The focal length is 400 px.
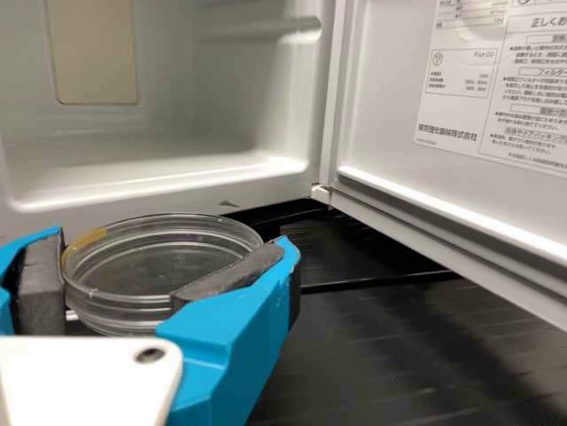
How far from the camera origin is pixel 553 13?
202 millimetres

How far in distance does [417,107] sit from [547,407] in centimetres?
20.4

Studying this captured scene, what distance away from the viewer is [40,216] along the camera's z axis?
282 mm

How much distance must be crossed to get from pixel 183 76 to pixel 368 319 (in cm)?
47.5

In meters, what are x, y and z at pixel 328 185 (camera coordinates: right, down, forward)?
(0.051, -0.026, 0.423)

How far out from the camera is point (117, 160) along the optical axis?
0.418 m

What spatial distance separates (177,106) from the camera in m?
0.621

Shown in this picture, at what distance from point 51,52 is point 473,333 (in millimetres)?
556

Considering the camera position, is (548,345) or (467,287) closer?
(548,345)

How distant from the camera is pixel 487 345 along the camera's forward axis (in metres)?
0.268

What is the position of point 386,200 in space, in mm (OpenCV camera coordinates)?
(90, -8, 337)

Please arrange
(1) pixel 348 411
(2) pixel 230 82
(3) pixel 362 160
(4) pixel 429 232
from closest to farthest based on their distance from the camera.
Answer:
(1) pixel 348 411 < (4) pixel 429 232 < (3) pixel 362 160 < (2) pixel 230 82

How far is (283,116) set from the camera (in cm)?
44.7

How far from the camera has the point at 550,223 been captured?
8.67 inches

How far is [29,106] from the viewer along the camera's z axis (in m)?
0.506

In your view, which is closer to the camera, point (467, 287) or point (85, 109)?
point (467, 287)

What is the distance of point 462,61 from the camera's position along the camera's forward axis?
9.99 inches

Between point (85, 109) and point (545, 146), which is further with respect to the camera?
point (85, 109)

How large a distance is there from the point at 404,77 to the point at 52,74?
444 millimetres

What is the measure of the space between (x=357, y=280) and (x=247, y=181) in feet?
0.460

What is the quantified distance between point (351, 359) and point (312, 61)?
0.276 meters

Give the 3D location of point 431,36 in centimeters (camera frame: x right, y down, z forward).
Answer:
(10.2, -11.8, 27.3)

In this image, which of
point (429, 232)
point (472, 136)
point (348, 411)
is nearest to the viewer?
point (348, 411)
